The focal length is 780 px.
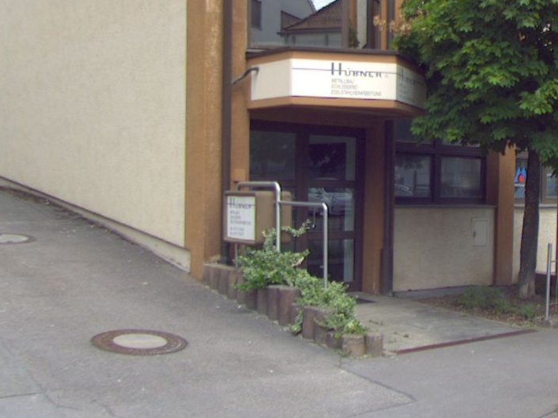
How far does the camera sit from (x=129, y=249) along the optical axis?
33.7 ft

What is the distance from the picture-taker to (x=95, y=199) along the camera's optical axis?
39.6 ft

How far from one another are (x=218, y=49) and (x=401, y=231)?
3.56 m

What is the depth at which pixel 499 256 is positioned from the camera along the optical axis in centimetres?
1173

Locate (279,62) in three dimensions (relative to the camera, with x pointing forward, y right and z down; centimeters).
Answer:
(872, 2, -156)

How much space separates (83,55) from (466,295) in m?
6.87

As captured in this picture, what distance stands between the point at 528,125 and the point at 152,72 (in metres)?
4.78

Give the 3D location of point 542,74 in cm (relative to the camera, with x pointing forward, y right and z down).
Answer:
(776, 270, -134)

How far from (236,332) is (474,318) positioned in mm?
2886

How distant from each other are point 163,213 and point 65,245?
4.33 ft

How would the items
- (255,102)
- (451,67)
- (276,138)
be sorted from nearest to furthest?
(451,67) → (255,102) → (276,138)

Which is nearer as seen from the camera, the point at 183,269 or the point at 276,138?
the point at 183,269

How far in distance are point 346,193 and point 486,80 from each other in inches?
144

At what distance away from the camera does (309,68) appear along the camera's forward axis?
8.50 metres

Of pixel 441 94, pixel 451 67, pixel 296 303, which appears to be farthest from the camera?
pixel 441 94

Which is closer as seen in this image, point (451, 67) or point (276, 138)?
point (451, 67)

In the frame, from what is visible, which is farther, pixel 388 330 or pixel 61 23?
pixel 61 23

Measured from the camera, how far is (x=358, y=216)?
10562mm

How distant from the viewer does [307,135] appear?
10.1 meters

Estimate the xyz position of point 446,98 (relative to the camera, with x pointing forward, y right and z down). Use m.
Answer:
(8.51, 1.86, -1.19)

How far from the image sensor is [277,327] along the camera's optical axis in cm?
753

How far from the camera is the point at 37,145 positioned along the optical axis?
14480mm

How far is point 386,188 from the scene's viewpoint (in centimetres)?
1044
